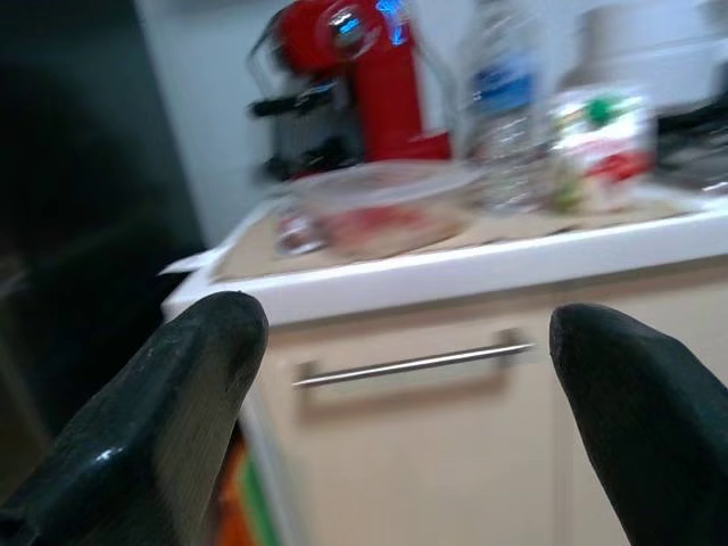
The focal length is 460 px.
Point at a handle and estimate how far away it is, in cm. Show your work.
Location: (514, 346)
Edges: (292, 386), (521, 340)
Size in the image = √((521 − 292)² + (386 − 340)²) = 234 px
True size ≈ 21.1 cm
Distance = focal length × true size / size in the image = 460 × 21.1 / 234 = 41.5 cm
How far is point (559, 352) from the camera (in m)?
0.099
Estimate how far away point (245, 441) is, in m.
0.438
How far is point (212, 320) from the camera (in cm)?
8.2
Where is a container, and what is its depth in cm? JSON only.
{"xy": [382, 209], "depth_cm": 38.7}
